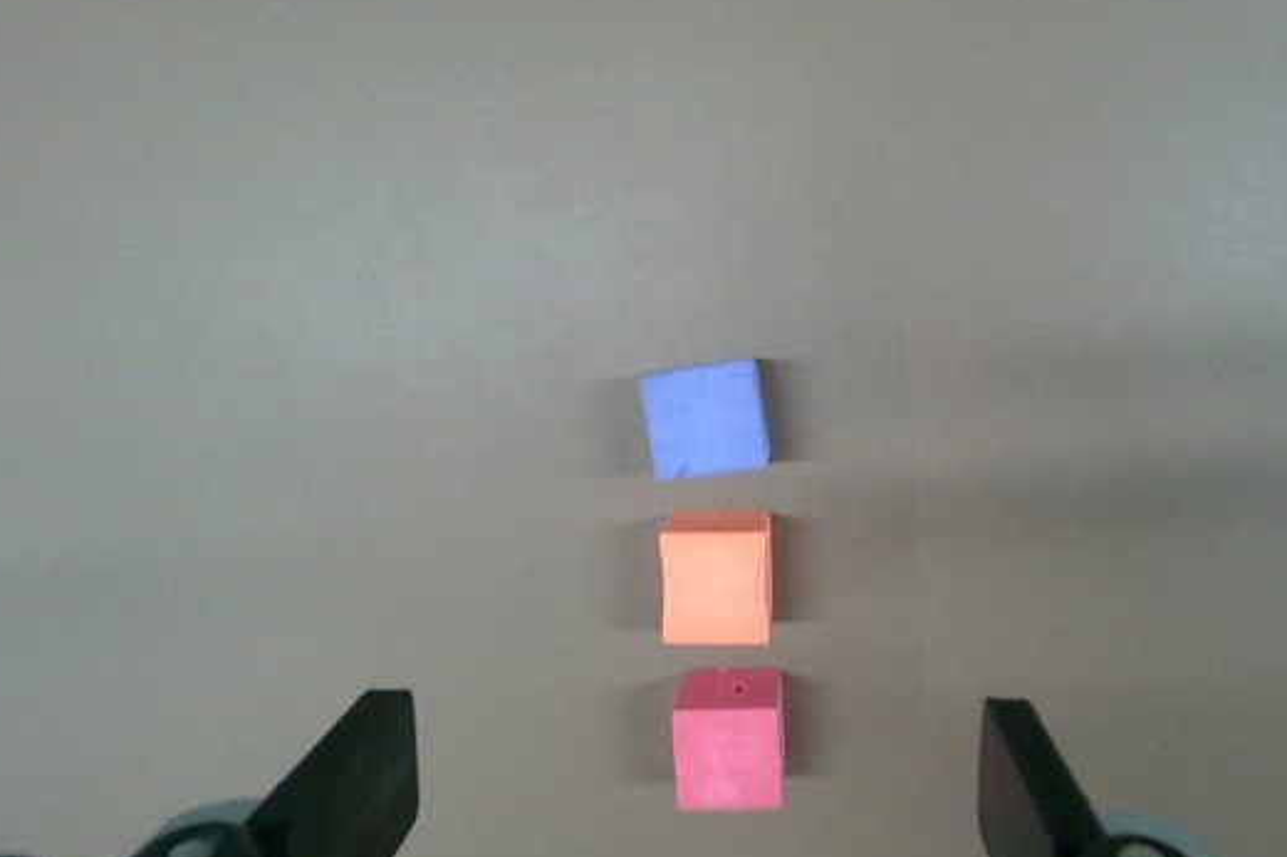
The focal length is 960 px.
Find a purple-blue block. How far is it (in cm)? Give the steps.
Pixel: (706, 409)
Opposite edges: (650, 430), (762, 411)
Apparent size = sqrt((762 - 650)**2 + (430 - 411)**2) = 114 px
Real size ~ 6.2 cm
Depth = focal length * real size / apparent size = 960 * 6.2 / 114 = 52.2 cm
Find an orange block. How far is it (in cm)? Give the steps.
Pixel: (716, 553)
Opposite edges: (664, 578), (770, 578)
Apparent size = 770 - 664 = 106 px
Real size ~ 6.0 cm
Depth = focal length * real size / apparent size = 960 * 6.0 / 106 = 54.3 cm
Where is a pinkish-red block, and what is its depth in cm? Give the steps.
Pixel: (728, 719)
Opposite edges: (728, 669), (728, 811)
Apparent size = 811 - 669 = 142 px
Real size ~ 8.0 cm
Depth = focal length * real size / apparent size = 960 * 8.0 / 142 = 54.1 cm
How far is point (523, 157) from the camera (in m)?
0.578
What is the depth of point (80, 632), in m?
0.617
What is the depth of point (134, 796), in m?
0.625
